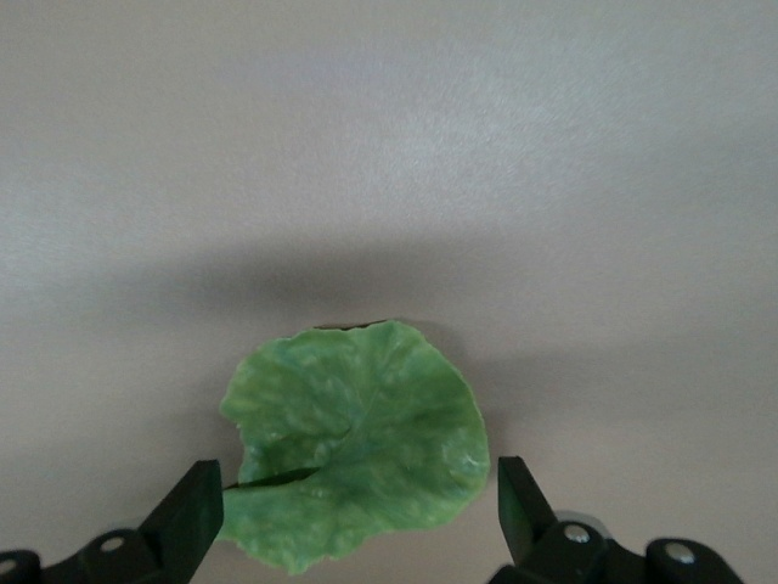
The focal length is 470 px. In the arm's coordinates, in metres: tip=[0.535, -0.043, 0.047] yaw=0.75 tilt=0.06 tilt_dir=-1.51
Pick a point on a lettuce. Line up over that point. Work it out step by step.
Lettuce: pixel (360, 451)
Going straight down, the gripper lands at: (366, 433)
Offset right in the image ≈ -0.003 m
Offset up in the image ≈ -0.007 m
Image right, in the arm's axes = (cos(yaw), sin(yaw)) = (cos(0.75), sin(0.75)) = (0.732, 0.682)
Image up, in the arm's axes = (-sin(yaw), cos(yaw)) = (-0.682, 0.732)
Move = offset right × image right + offset up × image up = -0.003 × (0.732, 0.682) + (-0.007) × (-0.682, 0.732) = (0.003, -0.007) m
New position = tip + move = (0.535, -0.043) + (0.003, -0.007) = (0.538, -0.050) m
Length of the move = √(0.003² + (-0.007)²) = 0.008 m
Lined up already (within 0.02 m)? 0.008 < 0.02, so yes
